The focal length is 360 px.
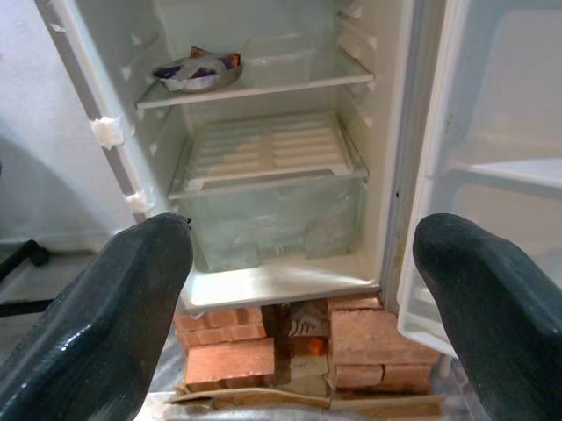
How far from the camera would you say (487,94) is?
1.308 ft

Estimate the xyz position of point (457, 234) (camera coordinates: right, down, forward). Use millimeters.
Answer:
(41, 6, 84)

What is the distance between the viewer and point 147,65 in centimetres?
61.1

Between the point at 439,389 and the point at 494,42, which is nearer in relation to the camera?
the point at 494,42

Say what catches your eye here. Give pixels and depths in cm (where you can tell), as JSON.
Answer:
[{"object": "foil bowl", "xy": [198, 71], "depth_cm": 57.1}, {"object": "clear crisper drawer", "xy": [271, 211]}]

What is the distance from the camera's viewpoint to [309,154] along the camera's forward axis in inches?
27.40

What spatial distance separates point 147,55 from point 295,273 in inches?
20.18

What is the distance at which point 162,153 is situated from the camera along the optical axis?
650 mm

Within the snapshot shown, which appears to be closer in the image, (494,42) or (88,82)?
(494,42)

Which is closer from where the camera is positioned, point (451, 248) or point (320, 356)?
point (451, 248)

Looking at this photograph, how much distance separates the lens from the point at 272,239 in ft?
2.541

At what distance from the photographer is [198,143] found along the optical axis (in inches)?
30.44

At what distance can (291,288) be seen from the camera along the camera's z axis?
761mm

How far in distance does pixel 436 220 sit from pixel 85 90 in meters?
0.492

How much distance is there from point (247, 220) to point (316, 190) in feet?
0.505

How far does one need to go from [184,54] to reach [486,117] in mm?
600

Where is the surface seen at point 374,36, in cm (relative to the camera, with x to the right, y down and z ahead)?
(13.8, -26.3, 53.7)

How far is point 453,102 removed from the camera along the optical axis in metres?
0.361
